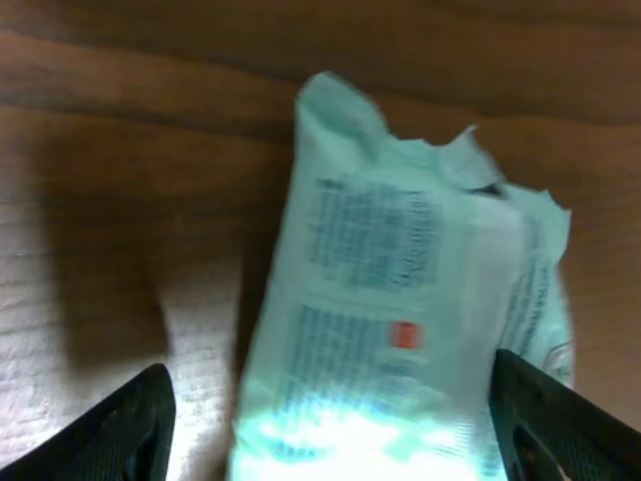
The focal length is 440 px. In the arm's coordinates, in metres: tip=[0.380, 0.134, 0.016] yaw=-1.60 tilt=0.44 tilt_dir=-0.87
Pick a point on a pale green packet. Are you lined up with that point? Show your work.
Pale green packet: at (405, 307)
Where the gripper would land: (318, 396)
Offset right in the picture ≈ 0.018 m
Offset up in the picture ≈ 0.020 m
Picture right, in the arm's axes = (cos(yaw), sin(yaw)) = (cos(-1.60), sin(-1.60)) = (-0.029, -1.000)
Picture up, in the arm's axes = (-sin(yaw), cos(yaw)) = (1.000, -0.029)
Move = offset right · picture right + offset up · picture up = 0.018 · (-0.029, -1.000) + 0.020 · (1.000, -0.029) = (0.019, -0.019) m
New position = tip + move = (0.380, 0.134) + (0.019, -0.019) = (0.399, 0.115) m
Distance to move = √(0.019² + (-0.019)²) = 0.027 m
Lined up (within 0.02 m)? 0.027 ≥ 0.02, so no
